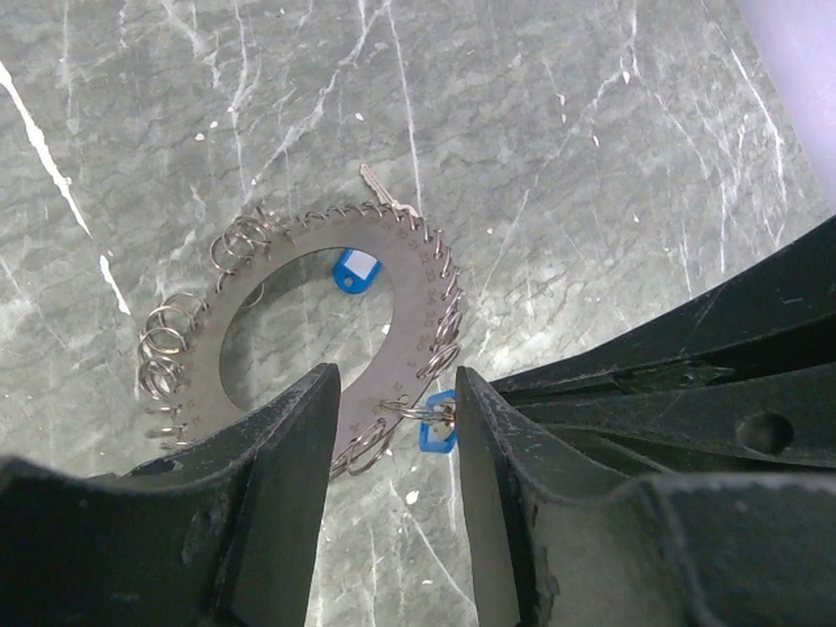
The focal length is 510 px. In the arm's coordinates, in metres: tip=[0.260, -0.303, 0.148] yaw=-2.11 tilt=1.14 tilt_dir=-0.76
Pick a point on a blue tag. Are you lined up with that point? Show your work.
Blue tag: at (355, 271)
Spot straight below the gripper: (377, 390)
Error right in the picture ≈ 0.019 m (as if seen from straight overhead; perspective puts the point's pixel left of the landing spot)
Error up in the picture ≈ 0.075 m
Picture right, in the arm's axes = (cos(yaw), sin(yaw)) = (cos(-2.11), sin(-2.11)) = (-0.513, -0.858)
Picture up, in the arm's axes = (-sin(yaw), cos(yaw)) = (0.858, -0.513)
Move = error right * picture right + error up * picture up = 0.019 * (-0.513, -0.858) + 0.075 * (0.858, -0.513) = (0.055, -0.055) m
Target = tip + move = (0.260, -0.303) + (0.055, -0.055) = (0.315, -0.358) m
Length of the move = sqrt(0.055^2 + (-0.055)^2) = 0.078 m
Lined up (within 0.02 m)? 0.078 >= 0.02, so no
